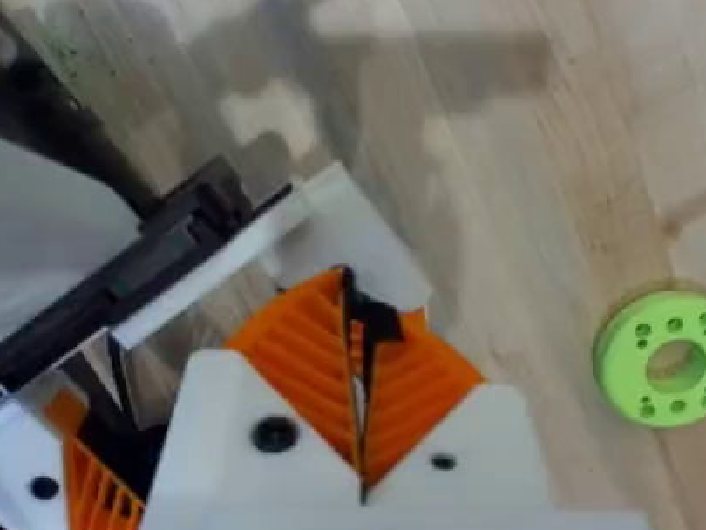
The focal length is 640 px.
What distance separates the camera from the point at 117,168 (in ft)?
0.637

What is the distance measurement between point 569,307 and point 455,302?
0.071 metres

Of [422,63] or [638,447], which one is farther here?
[638,447]

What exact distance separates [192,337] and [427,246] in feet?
0.518

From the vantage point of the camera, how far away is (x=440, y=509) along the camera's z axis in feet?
0.392

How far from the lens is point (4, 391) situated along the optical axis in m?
0.211

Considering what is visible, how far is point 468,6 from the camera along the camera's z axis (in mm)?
344

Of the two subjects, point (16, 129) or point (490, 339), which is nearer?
point (16, 129)

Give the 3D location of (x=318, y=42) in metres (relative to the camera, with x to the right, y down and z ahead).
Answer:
(-0.019, -0.121, 0.349)

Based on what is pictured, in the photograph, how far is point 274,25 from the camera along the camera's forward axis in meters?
0.346

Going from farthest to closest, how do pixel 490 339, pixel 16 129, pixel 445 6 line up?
pixel 490 339, pixel 445 6, pixel 16 129

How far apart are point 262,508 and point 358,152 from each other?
0.279m

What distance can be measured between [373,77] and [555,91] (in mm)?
102

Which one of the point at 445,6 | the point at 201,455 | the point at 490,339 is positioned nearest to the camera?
the point at 201,455

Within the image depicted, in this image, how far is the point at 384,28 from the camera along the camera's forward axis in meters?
0.347

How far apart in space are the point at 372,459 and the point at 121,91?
0.936 feet

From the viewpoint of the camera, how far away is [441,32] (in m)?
0.348

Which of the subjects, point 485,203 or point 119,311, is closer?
point 119,311

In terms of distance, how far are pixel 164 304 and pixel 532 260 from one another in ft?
0.848

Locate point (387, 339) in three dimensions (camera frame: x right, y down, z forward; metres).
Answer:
(0.010, 0.021, 0.179)

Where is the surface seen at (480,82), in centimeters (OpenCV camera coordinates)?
(7.1, -10.1, 35.6)

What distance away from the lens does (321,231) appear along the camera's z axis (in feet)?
0.661

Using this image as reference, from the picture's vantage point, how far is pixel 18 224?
0.146 meters
